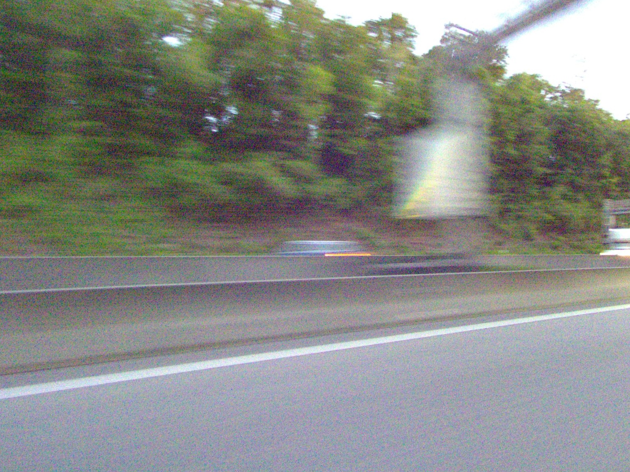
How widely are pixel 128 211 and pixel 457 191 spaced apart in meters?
26.1

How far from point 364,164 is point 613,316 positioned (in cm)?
3703

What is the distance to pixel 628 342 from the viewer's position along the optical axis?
576cm

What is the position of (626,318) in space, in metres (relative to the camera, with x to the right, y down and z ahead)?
(6.14, 1.55, 7.54)

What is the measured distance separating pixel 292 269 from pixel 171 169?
84.8ft

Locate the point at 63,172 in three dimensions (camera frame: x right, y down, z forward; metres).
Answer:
(-17.67, -4.28, 29.31)

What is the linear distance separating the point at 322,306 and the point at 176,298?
2175mm

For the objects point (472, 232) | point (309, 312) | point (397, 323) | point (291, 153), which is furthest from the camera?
point (472, 232)

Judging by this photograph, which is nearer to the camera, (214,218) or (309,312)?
(309,312)

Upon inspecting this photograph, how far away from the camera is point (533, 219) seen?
51.5 meters

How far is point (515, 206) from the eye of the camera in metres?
51.8

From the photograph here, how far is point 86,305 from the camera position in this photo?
16.2 ft

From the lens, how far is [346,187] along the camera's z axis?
1614 inches

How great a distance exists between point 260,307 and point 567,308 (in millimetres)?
7000

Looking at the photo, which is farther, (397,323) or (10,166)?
(10,166)

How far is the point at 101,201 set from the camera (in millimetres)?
30442

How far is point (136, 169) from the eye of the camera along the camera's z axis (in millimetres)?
33287

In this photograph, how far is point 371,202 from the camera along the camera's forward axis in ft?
131

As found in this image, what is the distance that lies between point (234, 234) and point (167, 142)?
1168 cm

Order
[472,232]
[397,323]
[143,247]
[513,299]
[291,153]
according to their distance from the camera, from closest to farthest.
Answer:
[397,323] < [513,299] < [143,247] < [291,153] < [472,232]

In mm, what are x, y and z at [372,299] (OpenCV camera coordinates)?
(980, 1047, 6780)

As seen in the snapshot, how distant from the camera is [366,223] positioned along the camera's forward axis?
1559 inches

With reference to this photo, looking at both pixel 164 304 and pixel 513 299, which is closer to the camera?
pixel 164 304
